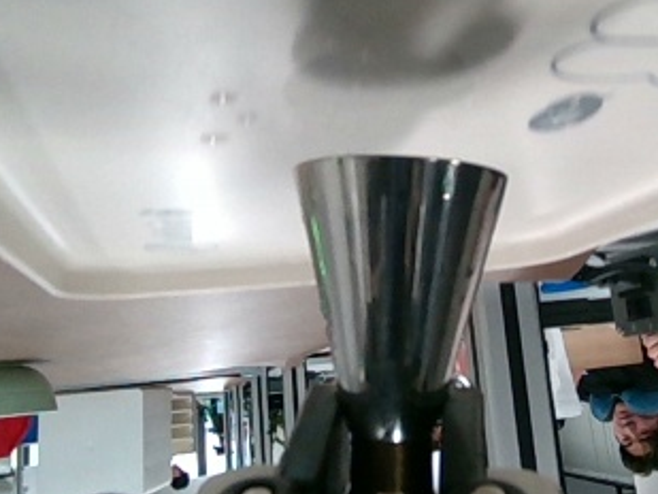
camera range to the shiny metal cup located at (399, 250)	13.7 cm.
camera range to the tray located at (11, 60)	14.4 cm.
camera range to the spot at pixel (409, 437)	14.3 cm.
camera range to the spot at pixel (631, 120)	20.8 cm.
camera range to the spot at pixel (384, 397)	14.3 cm.
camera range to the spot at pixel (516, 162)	24.5 cm.
